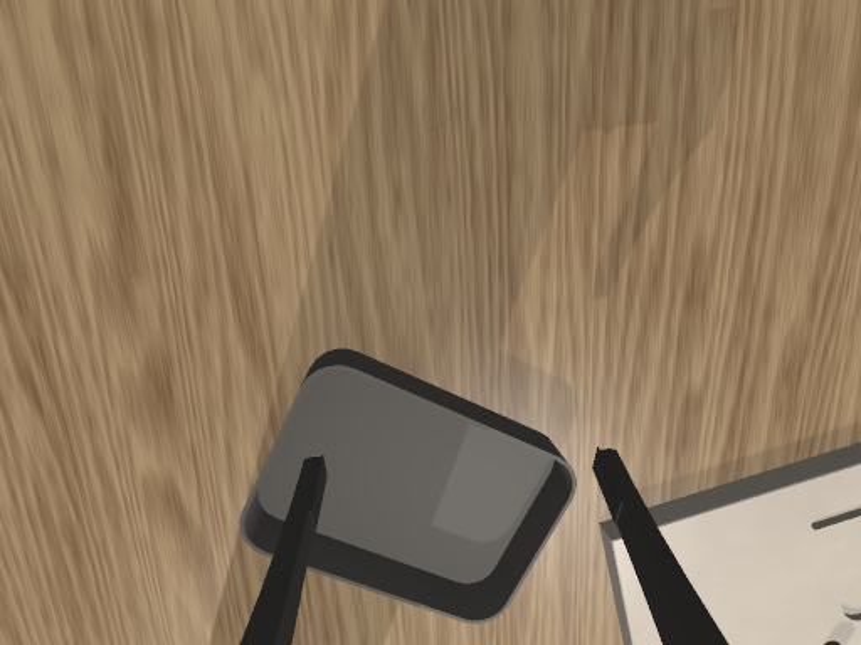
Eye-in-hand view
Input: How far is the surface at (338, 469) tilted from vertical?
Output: 90 degrees
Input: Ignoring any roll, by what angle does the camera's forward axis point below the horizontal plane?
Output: 76 degrees
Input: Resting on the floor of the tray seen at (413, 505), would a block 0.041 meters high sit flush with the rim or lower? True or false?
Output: False
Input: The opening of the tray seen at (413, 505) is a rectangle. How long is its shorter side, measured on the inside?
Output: 0.075 meters
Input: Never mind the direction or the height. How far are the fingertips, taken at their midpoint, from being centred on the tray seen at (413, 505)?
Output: 0.031 meters
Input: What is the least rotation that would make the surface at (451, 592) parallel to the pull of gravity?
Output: 0 degrees
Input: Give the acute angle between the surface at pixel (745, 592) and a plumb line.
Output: 90 degrees
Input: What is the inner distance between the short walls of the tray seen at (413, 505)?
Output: 0.107 meters
